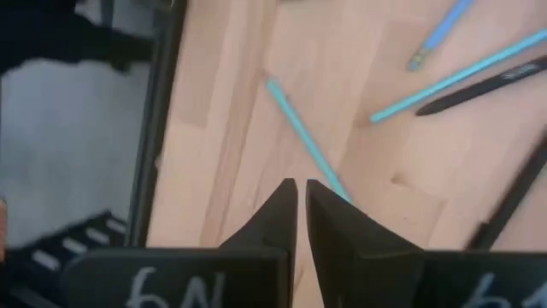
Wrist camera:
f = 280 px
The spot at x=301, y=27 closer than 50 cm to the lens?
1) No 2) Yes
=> 2
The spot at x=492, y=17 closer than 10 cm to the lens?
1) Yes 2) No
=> 2
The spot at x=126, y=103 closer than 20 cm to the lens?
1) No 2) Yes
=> 1
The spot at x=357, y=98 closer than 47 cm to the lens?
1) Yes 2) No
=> 1
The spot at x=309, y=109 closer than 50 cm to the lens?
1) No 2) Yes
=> 2
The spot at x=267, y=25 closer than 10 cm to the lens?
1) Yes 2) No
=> 2
